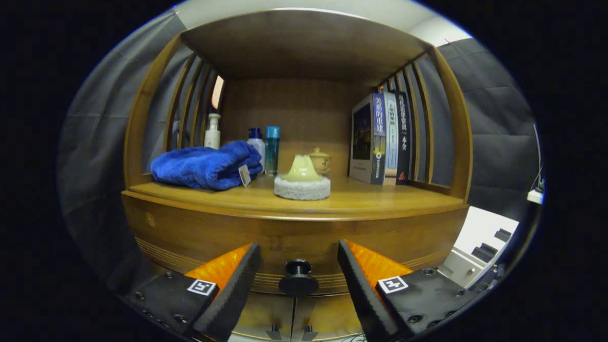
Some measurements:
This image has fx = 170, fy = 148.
Which is farther away in this picture, the spot at column 250, row 184 or the small lidded pot located at column 319, row 160?
[a] the spot at column 250, row 184 [b] the small lidded pot located at column 319, row 160
Answer: b
how much behind the worktop located at column 367, row 200 is the spot at column 262, row 154
[a] 74.6 inches [b] 18.1 inches [c] 8.9 inches [d] 36.7 inches
Answer: c
In terms of depth, which comes first from the camera: the drawer knob located at column 298, row 278 or the folded blue towel located at column 205, row 166?
[a] the folded blue towel [b] the drawer knob
Answer: b
